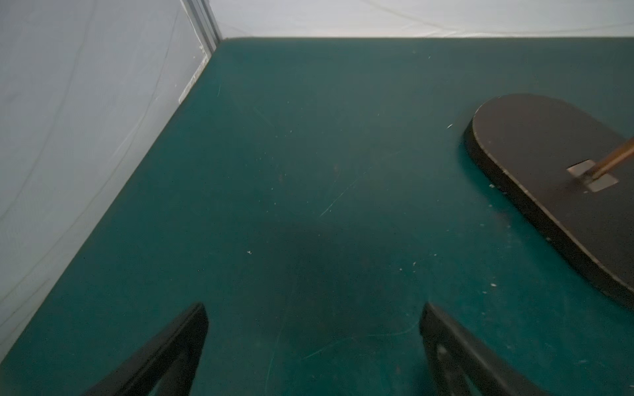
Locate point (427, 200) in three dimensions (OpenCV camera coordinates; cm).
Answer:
(10.7, 0.9, 20.9)

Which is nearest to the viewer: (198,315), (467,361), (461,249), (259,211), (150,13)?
(467,361)

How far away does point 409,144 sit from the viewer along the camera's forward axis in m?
0.245

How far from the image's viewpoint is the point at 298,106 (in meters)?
0.298

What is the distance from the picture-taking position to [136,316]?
188mm

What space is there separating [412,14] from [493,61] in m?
0.129

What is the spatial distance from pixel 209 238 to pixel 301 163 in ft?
0.389

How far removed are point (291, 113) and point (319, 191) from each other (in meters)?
0.120

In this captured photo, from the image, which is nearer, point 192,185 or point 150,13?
point 192,185

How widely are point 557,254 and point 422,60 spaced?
26.8 centimetres

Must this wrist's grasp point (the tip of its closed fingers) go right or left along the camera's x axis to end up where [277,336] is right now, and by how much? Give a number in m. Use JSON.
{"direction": "left", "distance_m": 0.028}

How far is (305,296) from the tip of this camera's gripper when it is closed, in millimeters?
91

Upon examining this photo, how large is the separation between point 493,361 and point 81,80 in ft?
1.330

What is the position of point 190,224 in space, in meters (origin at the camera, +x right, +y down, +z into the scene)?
(-0.126, 0.032, 0.227)

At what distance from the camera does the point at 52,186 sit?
233 millimetres

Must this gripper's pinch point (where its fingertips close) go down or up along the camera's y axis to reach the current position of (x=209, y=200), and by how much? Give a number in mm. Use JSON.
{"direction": "up", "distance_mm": 41}

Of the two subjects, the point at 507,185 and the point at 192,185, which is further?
the point at 192,185

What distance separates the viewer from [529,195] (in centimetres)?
18.2

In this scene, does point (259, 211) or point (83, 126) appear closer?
point (259, 211)

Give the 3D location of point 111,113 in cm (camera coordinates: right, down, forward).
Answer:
(-26.1, -9.4, 28.7)

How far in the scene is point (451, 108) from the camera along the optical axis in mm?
266

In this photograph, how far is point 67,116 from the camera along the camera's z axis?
0.244m

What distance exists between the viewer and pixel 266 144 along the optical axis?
0.884 ft

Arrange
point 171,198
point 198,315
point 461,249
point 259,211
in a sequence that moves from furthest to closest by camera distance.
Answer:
1. point 171,198
2. point 259,211
3. point 461,249
4. point 198,315

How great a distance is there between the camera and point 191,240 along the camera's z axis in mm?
218

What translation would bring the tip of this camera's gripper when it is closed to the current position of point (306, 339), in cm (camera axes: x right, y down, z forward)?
(-0.5, 5.4, 7.1)

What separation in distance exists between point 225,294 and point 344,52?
13.79 inches
